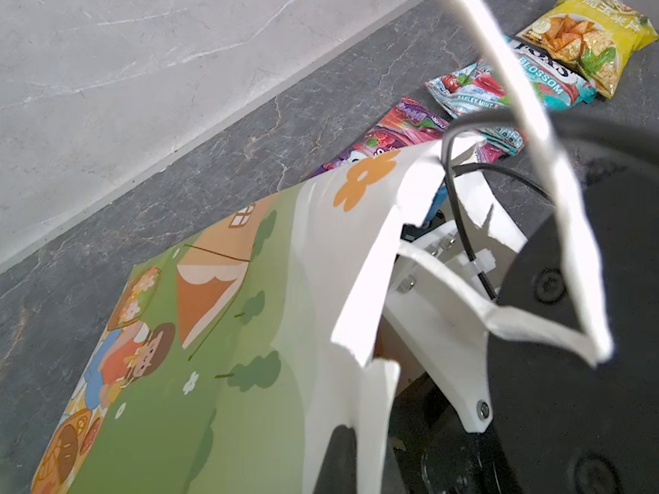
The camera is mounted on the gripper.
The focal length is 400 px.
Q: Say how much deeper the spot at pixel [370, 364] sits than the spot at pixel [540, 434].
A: 2.8 cm
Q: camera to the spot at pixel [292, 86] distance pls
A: 52.8 cm
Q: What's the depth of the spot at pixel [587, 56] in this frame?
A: 43.1 cm
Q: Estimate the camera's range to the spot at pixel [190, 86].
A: 48.4 cm
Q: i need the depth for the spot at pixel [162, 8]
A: 41.9 cm
